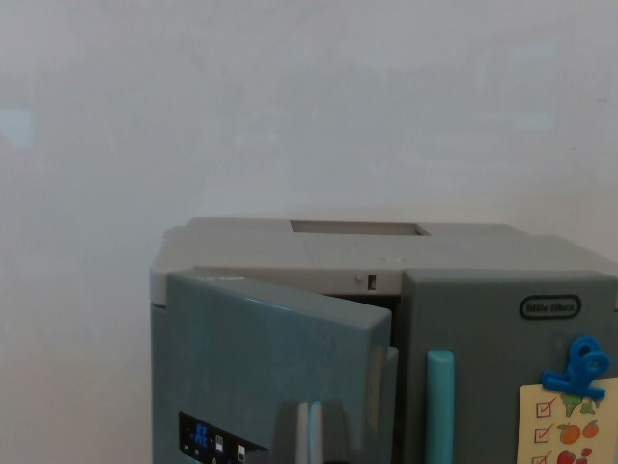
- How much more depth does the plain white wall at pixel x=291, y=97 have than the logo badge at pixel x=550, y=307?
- 5.5in
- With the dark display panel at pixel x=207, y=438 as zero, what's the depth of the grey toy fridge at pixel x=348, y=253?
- 3.7in
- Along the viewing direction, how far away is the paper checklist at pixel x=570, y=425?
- 17.3in
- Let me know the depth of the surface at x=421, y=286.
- 16.5in
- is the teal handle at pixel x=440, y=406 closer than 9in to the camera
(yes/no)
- no
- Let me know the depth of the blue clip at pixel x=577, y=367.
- 16.8in
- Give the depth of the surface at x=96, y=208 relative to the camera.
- 22.3in
